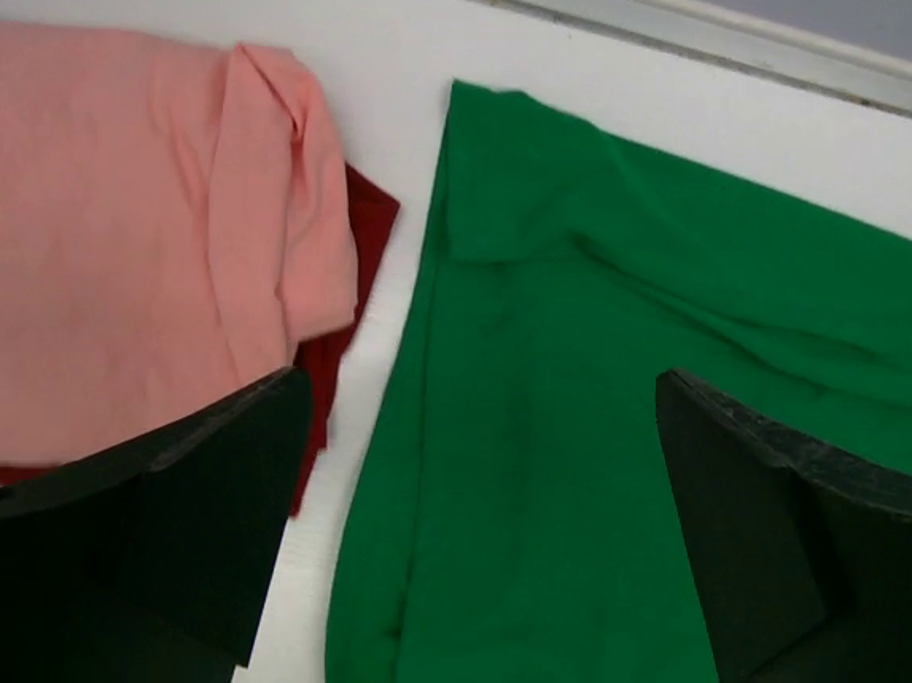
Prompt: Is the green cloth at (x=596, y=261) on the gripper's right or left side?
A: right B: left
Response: A

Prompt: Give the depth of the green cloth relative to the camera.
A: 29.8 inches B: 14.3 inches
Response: B

